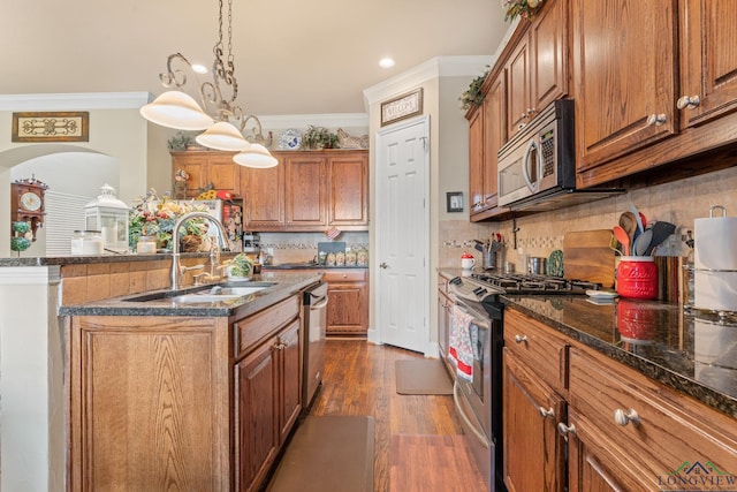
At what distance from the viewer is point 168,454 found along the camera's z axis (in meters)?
1.26

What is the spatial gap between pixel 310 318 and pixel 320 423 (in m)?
0.66

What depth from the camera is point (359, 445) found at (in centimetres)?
204

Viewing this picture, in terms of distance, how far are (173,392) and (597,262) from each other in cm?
196

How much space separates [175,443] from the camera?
1257mm

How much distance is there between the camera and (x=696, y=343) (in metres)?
0.77

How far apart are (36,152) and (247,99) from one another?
9.45 ft

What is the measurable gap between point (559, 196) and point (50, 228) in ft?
23.2

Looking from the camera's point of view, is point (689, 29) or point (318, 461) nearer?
point (689, 29)

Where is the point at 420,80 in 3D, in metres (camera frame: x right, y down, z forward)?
(0.55, -1.76, 3.80)

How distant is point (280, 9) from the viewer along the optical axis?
2.80 meters

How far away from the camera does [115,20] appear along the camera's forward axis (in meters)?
2.97

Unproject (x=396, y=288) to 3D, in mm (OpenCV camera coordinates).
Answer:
(318, 480, 4051)

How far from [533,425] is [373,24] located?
308 centimetres

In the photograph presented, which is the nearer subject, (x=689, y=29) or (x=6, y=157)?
(x=689, y=29)

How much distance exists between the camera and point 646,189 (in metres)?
1.58

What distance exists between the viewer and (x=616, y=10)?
1.26 metres

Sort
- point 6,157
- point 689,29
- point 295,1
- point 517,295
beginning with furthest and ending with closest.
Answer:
1. point 6,157
2. point 295,1
3. point 517,295
4. point 689,29

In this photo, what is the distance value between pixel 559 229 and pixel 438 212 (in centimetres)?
146

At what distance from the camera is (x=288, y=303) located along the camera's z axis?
1.98 metres

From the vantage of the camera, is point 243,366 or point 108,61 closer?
point 243,366

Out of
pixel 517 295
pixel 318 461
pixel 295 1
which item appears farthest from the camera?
pixel 295 1

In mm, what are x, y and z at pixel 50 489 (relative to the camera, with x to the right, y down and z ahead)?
(-1123, 857, 1267)
